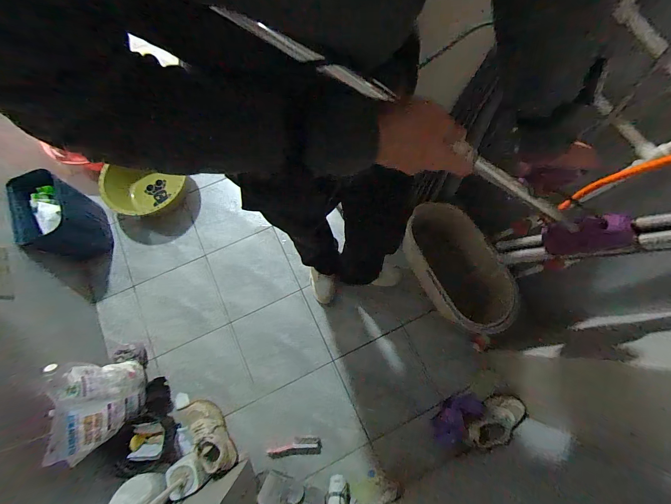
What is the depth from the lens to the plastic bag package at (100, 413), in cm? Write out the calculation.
Edge pixels: (73, 365), (73, 466)
Actual size parallel to the image plane: about 30.3 cm
Size in pixels = 466 - 365 = 101 px
Focal length: about 300 px
Distance from the camera = focal length * actual size / size in pixels = 300 * 30.3 / 101 = 90.0 cm
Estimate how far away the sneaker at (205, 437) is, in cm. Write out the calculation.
Edge pixels: (190, 401), (230, 470)
Actual size parallel to the image plane: about 26.4 cm
Size in pixels = sqrt((230 - 190)^2 + (470 - 401)^2) = 80 px
Distance from the camera = focal length * actual size / size in pixels = 300 * 26.4 / 80 = 99.0 cm
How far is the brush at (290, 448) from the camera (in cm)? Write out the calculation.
Edge pixels: (266, 451), (322, 445)
Actual size parallel to the image plane: about 19.3 cm
Size in pixels = sqrt((322 - 266)^2 + (451 - 445)^2) = 56 px
Distance from the camera = focal length * actual size / size in pixels = 300 * 19.3 / 56 = 103.4 cm
